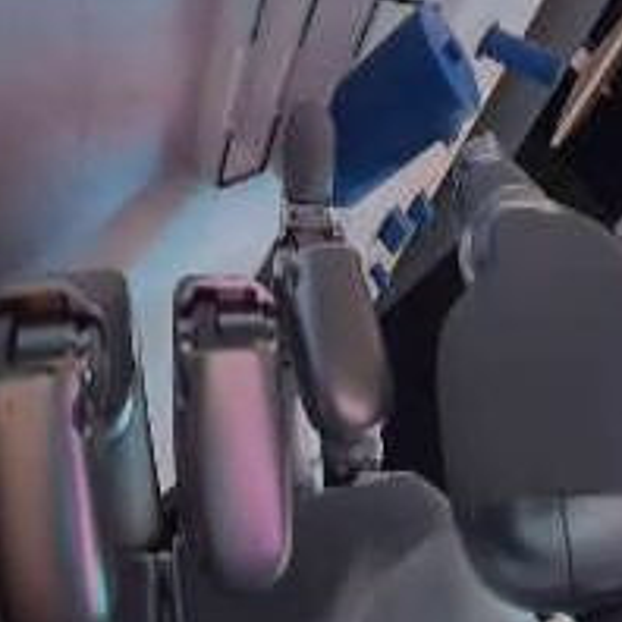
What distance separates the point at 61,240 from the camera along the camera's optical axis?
0.104 meters

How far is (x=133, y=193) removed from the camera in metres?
0.114

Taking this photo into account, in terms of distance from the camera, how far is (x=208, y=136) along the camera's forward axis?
0.115m

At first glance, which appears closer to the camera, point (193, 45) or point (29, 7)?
point (29, 7)

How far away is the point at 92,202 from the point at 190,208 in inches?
1.45

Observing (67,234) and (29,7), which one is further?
(67,234)

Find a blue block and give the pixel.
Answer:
(400, 98)

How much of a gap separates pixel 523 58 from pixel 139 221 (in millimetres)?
199

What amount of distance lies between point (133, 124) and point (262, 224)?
0.082 meters

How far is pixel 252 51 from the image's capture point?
9.6 cm

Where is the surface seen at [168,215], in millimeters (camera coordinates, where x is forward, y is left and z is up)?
(130, 46, 23)

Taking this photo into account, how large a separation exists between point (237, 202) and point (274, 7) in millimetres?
70

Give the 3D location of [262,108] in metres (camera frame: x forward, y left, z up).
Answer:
(0.113, 0.015, 0.045)

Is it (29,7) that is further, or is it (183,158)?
(183,158)

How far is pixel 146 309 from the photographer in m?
0.153

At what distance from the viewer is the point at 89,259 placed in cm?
11.6

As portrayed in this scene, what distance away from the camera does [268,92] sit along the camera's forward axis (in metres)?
0.110

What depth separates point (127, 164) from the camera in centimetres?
10.5
